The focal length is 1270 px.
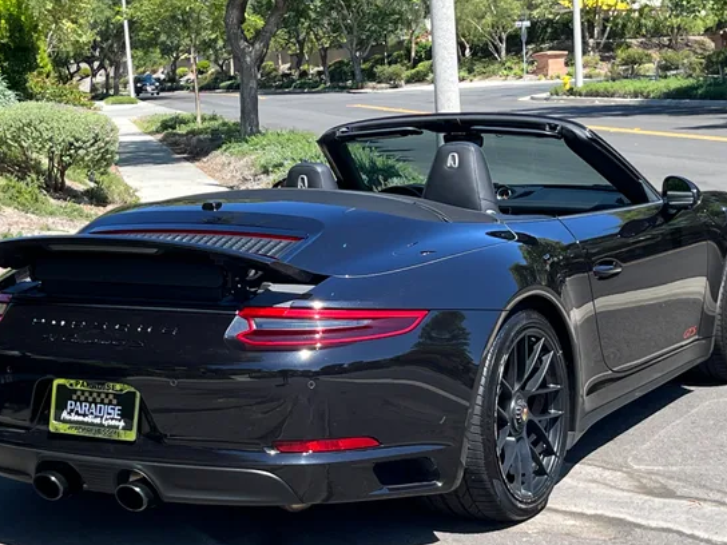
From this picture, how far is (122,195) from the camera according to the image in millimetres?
18485

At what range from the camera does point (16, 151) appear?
16.6m

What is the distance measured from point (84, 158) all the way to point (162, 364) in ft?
41.7

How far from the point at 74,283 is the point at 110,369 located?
1.37ft

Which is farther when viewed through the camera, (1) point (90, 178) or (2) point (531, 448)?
(1) point (90, 178)

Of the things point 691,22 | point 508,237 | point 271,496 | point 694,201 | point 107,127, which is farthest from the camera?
point 691,22

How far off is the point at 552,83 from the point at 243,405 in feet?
202

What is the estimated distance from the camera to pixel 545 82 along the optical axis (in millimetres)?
67503

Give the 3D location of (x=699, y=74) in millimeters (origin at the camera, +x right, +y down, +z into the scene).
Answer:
(13133, -7755, 50249)

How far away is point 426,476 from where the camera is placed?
441 centimetres

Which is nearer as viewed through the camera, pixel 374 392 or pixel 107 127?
pixel 374 392

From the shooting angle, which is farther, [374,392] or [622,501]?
[622,501]

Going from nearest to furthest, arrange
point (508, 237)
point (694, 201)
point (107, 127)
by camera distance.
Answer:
point (508, 237)
point (694, 201)
point (107, 127)

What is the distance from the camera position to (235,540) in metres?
4.77

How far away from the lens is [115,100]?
71280 mm

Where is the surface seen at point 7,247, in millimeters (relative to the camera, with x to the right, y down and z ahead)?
(-1305, -91, 4621)

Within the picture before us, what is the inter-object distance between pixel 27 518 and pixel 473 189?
7.50ft

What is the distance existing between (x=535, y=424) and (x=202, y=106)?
54.6 metres

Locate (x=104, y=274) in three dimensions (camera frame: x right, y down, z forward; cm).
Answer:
(-92, 1, 449)

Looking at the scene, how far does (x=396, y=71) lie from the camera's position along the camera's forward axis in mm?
75744

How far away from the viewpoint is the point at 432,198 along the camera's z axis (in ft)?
17.9

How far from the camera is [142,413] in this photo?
14.1 feet

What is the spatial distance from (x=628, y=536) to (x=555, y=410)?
595 mm
